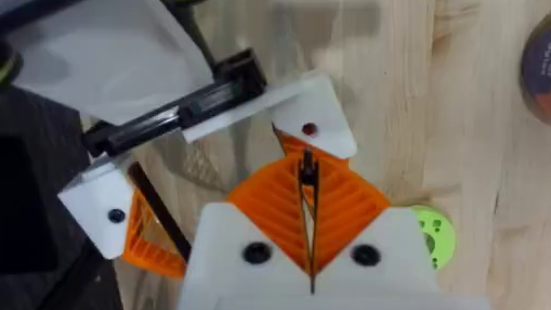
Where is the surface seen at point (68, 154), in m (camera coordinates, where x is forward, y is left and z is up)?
(1.346, 0.676, 0.002)

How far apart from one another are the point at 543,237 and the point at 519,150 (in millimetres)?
126

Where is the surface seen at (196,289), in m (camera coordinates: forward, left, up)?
(0.125, 0.024, -0.042)

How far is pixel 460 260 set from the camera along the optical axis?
1.551 ft

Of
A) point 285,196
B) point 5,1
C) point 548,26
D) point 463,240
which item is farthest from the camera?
point 463,240

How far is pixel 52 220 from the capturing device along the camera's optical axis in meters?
1.432

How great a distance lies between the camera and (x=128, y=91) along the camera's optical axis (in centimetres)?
17.9

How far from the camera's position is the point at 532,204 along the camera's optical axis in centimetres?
44.9

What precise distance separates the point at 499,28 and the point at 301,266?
36.5cm

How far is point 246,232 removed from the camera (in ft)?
0.488

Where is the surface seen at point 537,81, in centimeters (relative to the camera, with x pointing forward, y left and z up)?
(36.6, -25.3, 7.1)

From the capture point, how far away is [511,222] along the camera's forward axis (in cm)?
45.7

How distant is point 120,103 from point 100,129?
1.49 inches

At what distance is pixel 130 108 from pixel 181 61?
0.036 m

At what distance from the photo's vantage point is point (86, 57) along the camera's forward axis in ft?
0.471

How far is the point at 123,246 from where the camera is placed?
0.843 feet

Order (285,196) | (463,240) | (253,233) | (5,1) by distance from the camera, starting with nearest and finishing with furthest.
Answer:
(5,1) → (253,233) → (285,196) → (463,240)

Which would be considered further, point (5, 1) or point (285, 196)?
point (285, 196)

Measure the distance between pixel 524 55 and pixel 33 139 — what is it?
1.394 meters

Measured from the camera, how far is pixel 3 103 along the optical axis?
1282 mm

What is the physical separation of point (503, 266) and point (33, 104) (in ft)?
4.424

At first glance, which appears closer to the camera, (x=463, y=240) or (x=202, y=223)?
(x=202, y=223)

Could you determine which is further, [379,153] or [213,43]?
[379,153]
